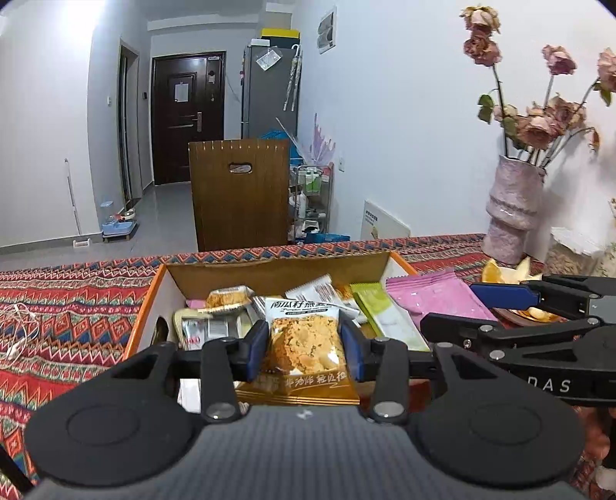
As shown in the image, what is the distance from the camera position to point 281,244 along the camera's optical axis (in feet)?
3.77

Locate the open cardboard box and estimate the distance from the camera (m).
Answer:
(278, 269), 0.375 m

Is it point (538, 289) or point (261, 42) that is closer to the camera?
point (538, 289)

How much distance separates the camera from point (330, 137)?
6.182 feet

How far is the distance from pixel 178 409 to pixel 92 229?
2.82 m

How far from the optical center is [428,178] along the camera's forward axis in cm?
99.6

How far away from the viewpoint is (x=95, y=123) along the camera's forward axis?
6.100 feet

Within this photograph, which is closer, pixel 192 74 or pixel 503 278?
pixel 503 278

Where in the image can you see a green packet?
[379,311]

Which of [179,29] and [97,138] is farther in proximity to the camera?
[179,29]

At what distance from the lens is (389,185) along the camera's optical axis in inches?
49.91

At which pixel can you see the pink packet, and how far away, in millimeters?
[431, 299], 184 millimeters

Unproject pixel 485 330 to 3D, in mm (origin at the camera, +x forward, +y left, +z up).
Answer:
(119, -88, -36)

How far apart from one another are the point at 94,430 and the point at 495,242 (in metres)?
0.70

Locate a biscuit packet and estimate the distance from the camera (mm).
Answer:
(304,346), 131 mm

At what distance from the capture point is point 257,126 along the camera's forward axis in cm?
260.3

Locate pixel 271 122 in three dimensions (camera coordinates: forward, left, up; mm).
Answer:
(2619, 340, 1319)

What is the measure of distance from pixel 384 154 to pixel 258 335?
132.5 centimetres

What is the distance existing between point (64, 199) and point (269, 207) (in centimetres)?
221.5

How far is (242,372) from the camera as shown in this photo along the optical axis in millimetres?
96

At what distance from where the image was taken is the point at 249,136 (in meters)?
2.63

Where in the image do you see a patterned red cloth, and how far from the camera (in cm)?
(72,307), 32.6 cm
